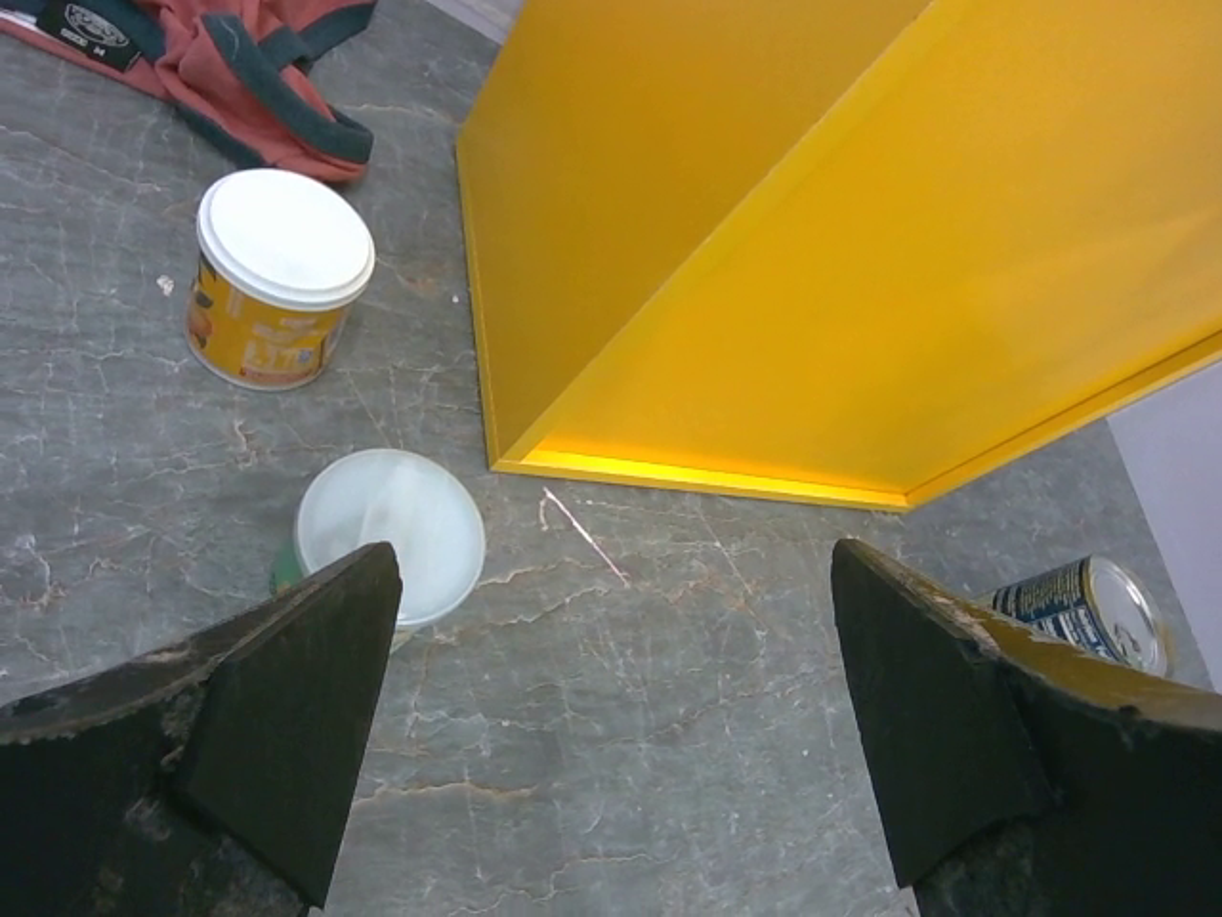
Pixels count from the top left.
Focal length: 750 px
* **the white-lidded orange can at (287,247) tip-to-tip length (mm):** 93
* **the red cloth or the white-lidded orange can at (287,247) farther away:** red cloth
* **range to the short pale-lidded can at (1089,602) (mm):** 447
